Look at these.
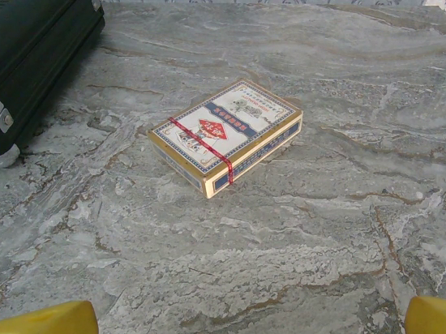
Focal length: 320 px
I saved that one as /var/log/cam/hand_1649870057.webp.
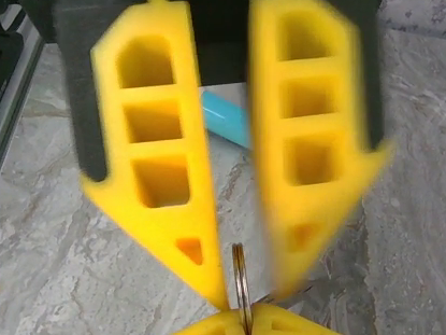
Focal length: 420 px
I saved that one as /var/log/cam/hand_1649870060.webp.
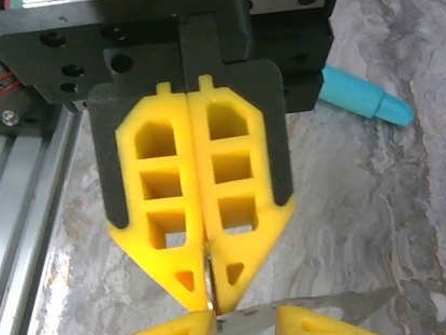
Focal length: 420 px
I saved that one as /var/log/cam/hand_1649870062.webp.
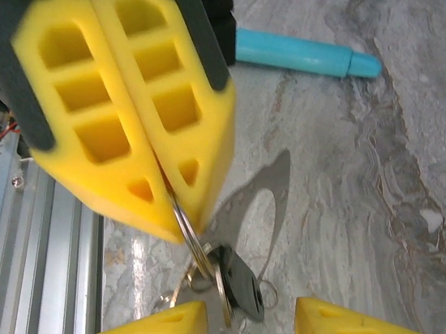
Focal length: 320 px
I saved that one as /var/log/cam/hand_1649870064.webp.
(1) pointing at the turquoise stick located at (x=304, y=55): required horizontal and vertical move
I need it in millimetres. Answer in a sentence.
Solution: Depth aside, aligning with the turquoise stick located at (x=304, y=55) needs a move of 62 mm to the right and 63 mm up.
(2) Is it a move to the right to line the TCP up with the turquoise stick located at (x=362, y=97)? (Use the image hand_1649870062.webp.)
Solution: yes
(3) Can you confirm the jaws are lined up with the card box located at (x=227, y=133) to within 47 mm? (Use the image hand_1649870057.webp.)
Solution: yes
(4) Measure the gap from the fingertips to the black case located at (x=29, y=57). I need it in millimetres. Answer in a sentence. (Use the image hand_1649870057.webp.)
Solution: The black case located at (x=29, y=57) lies roughly 224 mm from the fingertips.
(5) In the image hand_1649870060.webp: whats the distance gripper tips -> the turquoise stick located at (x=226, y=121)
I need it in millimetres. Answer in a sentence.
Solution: The gap between the jaw tips and the turquoise stick located at (x=226, y=121) is about 317 mm.
